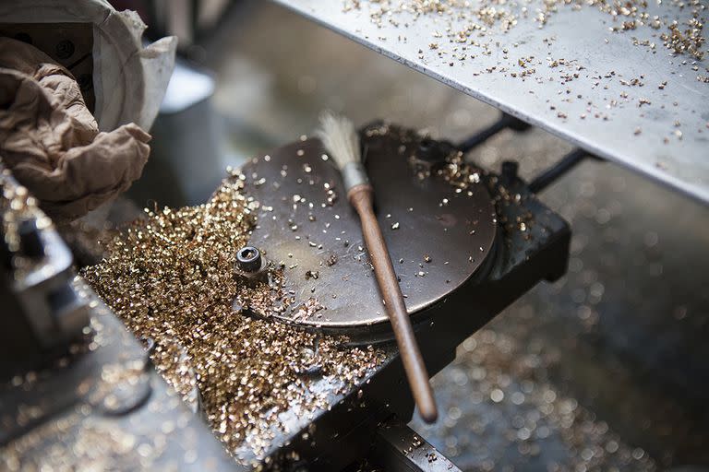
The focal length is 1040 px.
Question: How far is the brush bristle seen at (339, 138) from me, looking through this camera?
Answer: 777 millimetres

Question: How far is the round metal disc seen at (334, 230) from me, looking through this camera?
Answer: 729 millimetres

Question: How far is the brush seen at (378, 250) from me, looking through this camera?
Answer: 688 millimetres

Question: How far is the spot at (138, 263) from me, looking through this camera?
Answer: 711 millimetres

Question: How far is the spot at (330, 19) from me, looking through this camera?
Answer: 788 millimetres

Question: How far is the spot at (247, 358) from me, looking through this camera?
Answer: 660 millimetres

